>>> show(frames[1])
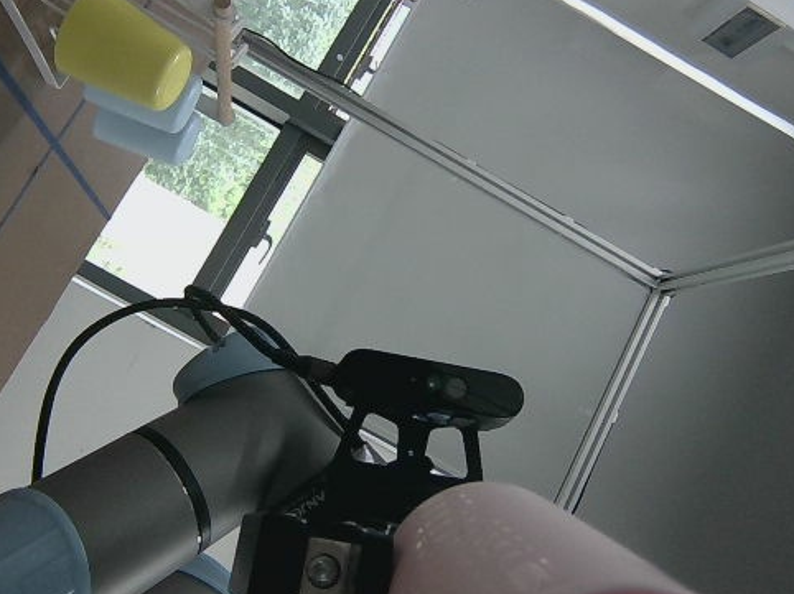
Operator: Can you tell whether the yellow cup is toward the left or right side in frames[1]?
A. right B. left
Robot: B
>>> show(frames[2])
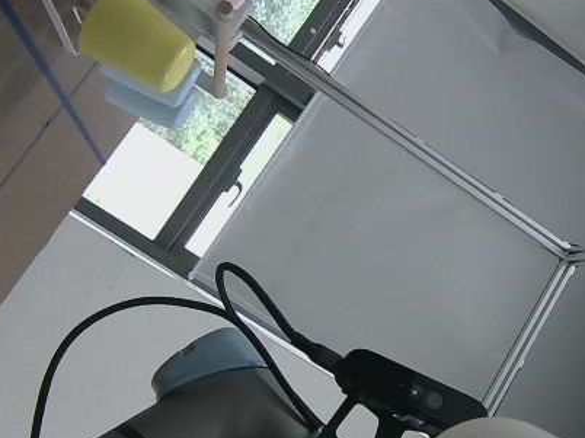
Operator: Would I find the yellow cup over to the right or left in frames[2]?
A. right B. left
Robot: B
